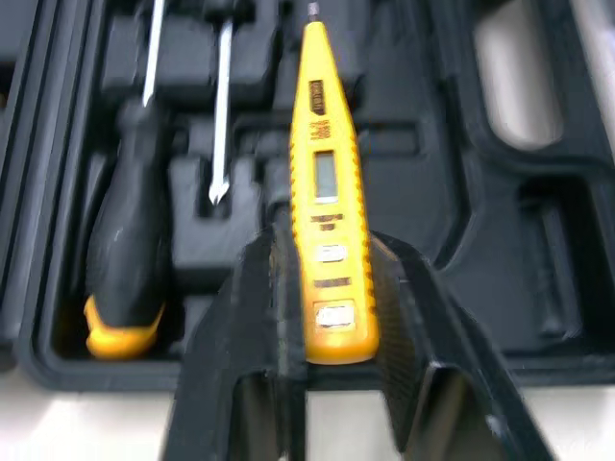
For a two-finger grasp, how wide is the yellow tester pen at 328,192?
roughly 2 centimetres
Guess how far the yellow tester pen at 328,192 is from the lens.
Looks like 10 centimetres.
